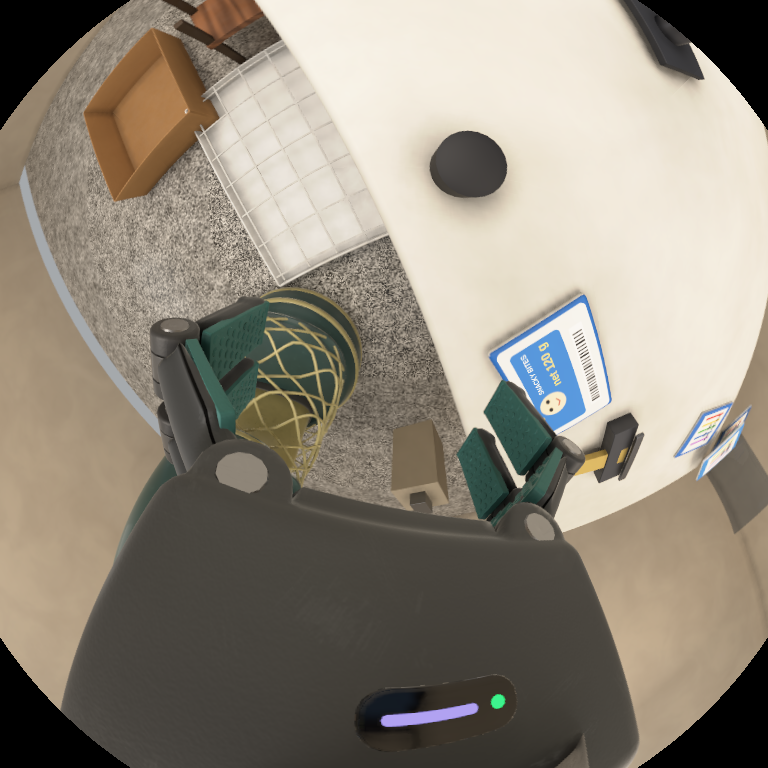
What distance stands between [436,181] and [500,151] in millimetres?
67

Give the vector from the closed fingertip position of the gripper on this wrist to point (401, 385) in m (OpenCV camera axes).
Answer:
(0.085, 0.005, 1.145)

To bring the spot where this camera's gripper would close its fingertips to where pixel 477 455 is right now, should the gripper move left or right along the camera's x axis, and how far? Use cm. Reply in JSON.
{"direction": "right", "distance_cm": 5.0}

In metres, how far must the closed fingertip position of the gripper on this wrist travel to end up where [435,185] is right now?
0.219

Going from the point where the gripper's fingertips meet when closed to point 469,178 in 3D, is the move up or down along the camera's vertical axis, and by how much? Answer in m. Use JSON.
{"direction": "up", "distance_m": 0.165}

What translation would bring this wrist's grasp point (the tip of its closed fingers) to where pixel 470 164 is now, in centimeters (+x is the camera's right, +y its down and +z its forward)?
(7.2, -17.4, 3.4)

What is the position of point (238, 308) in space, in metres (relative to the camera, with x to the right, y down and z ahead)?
(-0.053, -0.027, 0.089)

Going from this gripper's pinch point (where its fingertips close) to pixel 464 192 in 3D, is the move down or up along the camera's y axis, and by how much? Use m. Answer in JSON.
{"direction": "up", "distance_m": 0.156}

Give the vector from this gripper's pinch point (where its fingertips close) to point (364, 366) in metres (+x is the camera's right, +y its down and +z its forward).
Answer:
(-0.082, -0.079, 1.092)

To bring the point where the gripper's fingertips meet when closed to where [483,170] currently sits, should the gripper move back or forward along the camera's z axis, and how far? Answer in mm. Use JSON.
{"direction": "forward", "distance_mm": 35}

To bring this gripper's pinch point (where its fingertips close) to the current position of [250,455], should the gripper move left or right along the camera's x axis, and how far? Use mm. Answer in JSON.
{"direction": "left", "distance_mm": 17}

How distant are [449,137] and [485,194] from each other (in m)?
0.056

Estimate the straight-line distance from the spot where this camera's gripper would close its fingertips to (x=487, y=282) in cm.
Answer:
21.8

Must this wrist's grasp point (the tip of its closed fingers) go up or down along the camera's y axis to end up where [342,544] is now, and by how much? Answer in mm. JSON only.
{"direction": "down", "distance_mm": 18}

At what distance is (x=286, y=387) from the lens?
3.385ft

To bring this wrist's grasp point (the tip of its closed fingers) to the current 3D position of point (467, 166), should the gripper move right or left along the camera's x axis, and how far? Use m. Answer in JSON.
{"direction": "right", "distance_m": 0.070}

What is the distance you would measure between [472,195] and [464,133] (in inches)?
2.18

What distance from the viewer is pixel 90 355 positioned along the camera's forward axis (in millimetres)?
1217

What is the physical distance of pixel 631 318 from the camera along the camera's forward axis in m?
0.273

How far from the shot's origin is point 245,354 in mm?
101
